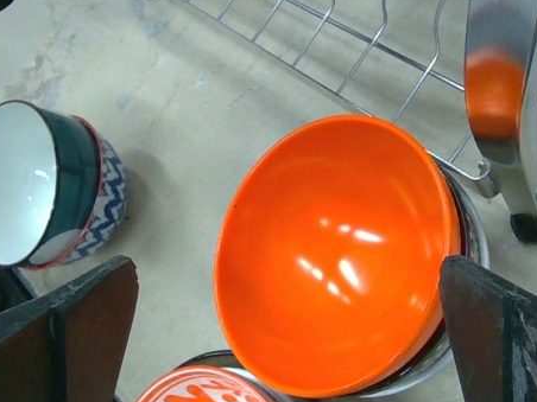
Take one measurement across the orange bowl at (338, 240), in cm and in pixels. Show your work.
Actual size ≈ 11.0 cm
Edge pixels: (296, 395), (376, 119)
Size in pixels = √((376 − 296)² + (395 − 119)²) = 287 px
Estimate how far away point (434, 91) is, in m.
0.305
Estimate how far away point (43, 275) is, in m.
0.444
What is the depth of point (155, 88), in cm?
42.9
